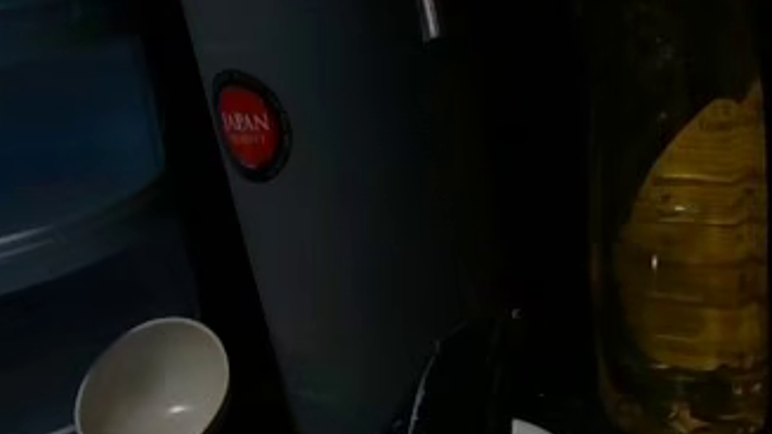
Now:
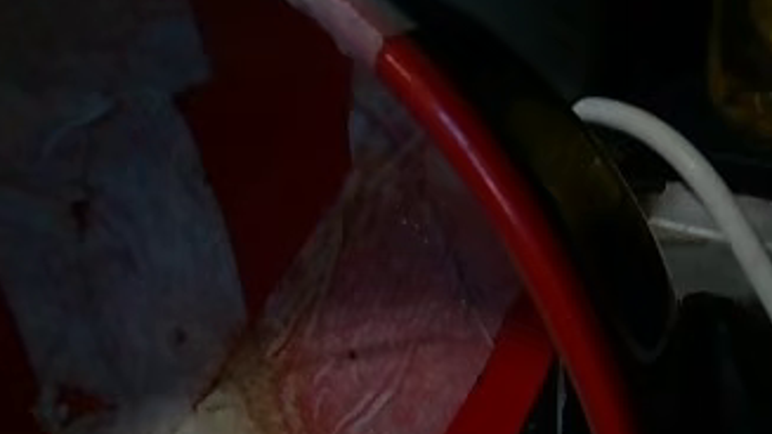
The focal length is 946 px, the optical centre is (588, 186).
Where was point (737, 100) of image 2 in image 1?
[626, 409]
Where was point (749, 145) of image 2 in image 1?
out of view
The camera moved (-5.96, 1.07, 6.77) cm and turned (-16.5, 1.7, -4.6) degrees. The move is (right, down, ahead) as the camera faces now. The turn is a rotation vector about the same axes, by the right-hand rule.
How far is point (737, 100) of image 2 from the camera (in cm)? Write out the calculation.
Match in image 1: (626, 409)
Lens distortion: small
Corrected for the turn = (626, 409) rotated by (16.5, -1.7, 4.6) degrees = (590, 134)
Parallax in x = 590 - 737 = -147 px
Pixels from centre = 590 - 588 = 2 px
Depth = (focal length · move right - pixels from centre · move ahead) / parallax = (946 · (-5.96) - 2 · 6.77) / (-147) = (-5638.16 - 13.54) / (-147) = -5651.7 / (-147) = 38.4 cm
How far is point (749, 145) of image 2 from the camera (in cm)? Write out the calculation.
Match in image 1: out of view, so can't triangulate
Depth by eye ≈ 38.1 cm
